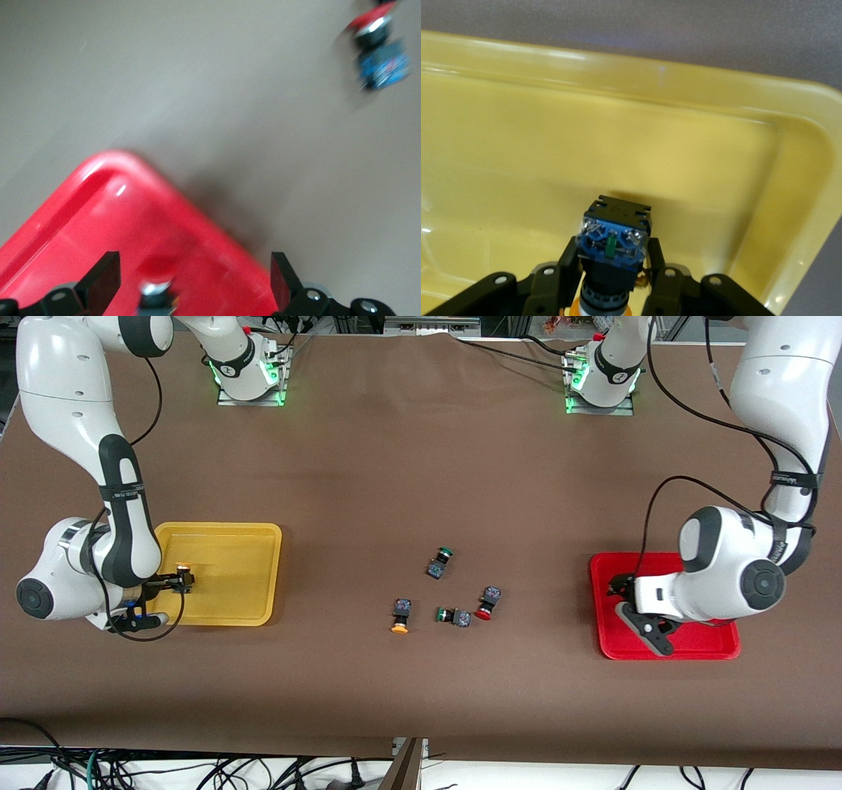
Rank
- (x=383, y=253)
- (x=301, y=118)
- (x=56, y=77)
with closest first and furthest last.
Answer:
(x=56, y=77)
(x=301, y=118)
(x=383, y=253)

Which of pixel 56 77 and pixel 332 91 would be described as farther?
pixel 332 91

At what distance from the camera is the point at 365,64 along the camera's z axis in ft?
0.904

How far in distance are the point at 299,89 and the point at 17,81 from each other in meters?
0.281

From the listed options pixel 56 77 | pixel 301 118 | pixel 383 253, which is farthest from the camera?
pixel 383 253

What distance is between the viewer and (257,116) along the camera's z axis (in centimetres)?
27.3

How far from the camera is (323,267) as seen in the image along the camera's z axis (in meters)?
0.298

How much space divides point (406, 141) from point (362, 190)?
0.265 feet

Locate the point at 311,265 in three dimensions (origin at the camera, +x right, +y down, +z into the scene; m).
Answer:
(0.115, 0.122, 0.295)

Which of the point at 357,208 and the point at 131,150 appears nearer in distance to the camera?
the point at 131,150

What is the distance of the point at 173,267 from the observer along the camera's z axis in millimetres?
270

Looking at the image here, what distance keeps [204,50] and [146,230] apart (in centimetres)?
19.3

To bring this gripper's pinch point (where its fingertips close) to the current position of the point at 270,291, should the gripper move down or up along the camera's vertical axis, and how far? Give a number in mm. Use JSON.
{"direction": "down", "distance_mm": 72}

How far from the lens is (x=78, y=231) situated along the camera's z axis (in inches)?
9.91

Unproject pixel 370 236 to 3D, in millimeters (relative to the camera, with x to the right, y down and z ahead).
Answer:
(190, 91, 305)

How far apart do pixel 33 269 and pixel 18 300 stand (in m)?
0.033

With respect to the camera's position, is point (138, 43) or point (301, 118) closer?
point (138, 43)

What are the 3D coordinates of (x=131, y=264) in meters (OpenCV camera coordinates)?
(-0.084, 0.107, 0.263)

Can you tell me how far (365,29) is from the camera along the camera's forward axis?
0.264m

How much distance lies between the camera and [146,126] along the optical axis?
256mm

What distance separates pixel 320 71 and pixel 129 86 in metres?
0.205

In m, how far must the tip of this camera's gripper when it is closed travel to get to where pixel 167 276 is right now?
0.104

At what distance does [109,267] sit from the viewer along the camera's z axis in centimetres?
13.5

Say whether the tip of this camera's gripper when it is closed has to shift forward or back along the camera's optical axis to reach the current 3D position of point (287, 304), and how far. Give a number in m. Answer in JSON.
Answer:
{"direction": "back", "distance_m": 0.053}

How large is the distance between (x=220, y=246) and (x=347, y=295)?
0.185 metres

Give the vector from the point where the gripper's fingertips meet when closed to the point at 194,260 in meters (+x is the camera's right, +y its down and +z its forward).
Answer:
(-0.008, 0.044, 0.108)

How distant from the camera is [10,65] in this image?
23.4cm
